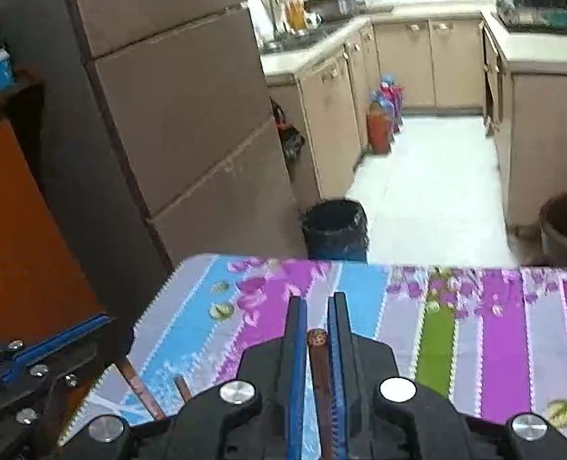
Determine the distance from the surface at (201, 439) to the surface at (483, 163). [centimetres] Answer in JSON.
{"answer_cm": 250.2}
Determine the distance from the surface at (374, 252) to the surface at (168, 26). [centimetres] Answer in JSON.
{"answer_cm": 132.7}
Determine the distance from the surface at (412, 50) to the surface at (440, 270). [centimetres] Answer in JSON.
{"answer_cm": 252.1}
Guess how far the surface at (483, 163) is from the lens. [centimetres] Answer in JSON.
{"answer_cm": 223.9}
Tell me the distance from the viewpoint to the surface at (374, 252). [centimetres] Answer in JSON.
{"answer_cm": 183.8}
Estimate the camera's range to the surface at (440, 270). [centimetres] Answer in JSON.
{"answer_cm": 59.3}
